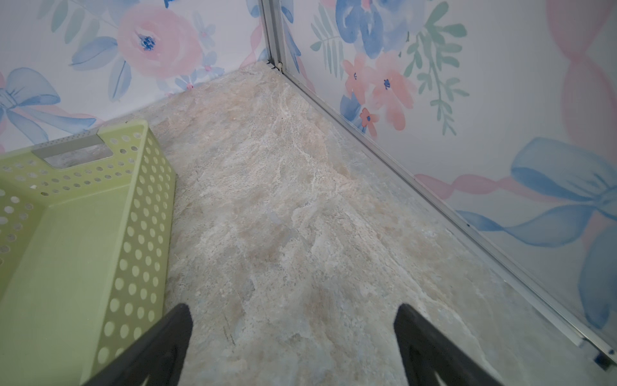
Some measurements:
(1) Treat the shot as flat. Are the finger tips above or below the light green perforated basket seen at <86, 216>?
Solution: below
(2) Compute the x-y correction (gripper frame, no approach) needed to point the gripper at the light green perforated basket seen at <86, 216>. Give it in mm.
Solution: left by 294 millimeters and down by 75 millimeters
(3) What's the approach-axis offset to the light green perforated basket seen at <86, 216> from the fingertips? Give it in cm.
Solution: ~19 centimeters
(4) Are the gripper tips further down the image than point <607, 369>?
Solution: no
